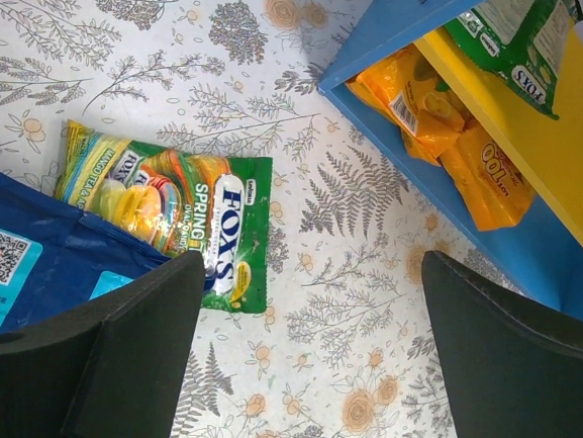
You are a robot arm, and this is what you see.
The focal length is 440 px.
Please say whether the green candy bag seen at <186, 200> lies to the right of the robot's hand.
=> no
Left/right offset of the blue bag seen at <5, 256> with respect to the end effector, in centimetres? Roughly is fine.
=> left by 19 centimetres
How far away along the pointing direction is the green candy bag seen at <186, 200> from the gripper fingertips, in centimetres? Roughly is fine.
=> ~13 centimetres
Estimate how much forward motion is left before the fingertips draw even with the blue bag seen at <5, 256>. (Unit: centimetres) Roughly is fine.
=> ~6 centimetres
